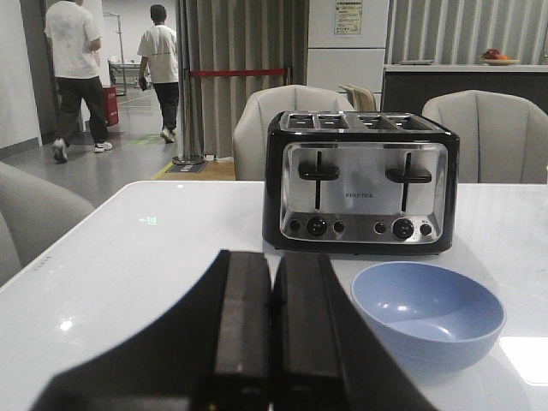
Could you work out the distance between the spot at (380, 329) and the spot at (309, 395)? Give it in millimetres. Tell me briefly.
The estimated distance from the spot at (309, 395) to the spot at (380, 329) is 306 mm.
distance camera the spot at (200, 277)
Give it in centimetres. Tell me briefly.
In camera coordinates, the spot at (200, 277) has a depth of 9.9 cm.
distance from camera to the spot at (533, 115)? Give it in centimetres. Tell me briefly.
The spot at (533, 115) has a depth from the camera of 132.1 cm.
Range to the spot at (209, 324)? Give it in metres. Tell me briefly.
Relative to the camera, the spot at (209, 324) sits at a depth of 0.081 m.
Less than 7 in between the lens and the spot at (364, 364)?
yes
